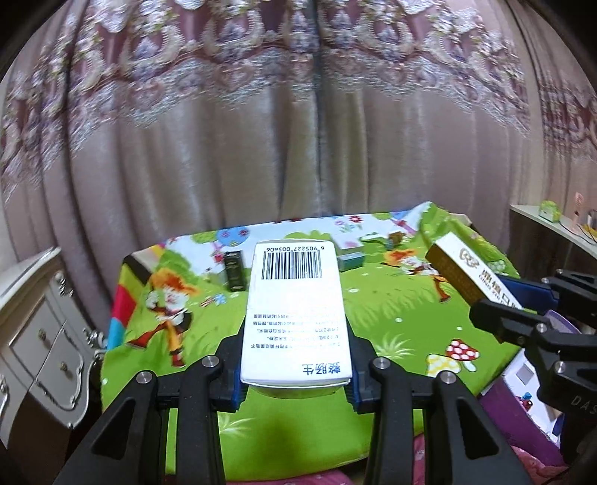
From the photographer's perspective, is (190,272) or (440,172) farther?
(440,172)

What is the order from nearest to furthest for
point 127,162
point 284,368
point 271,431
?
point 284,368 < point 271,431 < point 127,162

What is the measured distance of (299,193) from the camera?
0.68 m

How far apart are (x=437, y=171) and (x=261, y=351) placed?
882mm

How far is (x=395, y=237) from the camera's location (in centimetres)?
62.3

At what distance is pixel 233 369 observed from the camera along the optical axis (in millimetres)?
75

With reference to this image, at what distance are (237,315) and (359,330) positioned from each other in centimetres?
22.9

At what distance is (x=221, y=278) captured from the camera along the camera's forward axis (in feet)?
1.73

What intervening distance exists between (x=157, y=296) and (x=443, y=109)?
1.03 m

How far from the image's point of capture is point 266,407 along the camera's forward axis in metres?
0.25

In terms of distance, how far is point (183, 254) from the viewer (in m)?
0.59

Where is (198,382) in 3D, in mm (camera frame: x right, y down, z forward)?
(-33, 42, 65)

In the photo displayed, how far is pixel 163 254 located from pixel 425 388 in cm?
59.3

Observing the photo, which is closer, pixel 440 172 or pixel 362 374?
pixel 362 374

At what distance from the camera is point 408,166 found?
2.259ft

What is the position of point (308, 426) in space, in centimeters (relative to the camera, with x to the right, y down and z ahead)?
(1.6, 20.1, 22.0)

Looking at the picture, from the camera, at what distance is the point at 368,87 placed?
55.7cm

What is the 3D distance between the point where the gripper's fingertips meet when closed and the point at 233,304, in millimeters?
356

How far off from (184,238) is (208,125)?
348mm

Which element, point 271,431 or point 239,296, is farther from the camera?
point 239,296

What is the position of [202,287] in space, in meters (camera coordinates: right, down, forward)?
(-0.226, 0.073, 0.526)

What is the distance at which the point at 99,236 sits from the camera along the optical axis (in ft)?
1.58

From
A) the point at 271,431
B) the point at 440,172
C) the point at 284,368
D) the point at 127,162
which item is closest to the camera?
the point at 284,368

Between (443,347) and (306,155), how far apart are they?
0.57 metres

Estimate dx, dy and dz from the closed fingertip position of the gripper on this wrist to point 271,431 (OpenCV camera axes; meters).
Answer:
(-0.028, 0.173, 0.085)

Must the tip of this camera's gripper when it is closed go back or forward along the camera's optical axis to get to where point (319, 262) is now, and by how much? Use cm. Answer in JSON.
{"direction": "back", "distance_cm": 2.7}

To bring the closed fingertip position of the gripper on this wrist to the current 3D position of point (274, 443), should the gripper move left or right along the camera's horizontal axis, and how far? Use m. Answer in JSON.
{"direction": "left", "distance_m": 0.024}
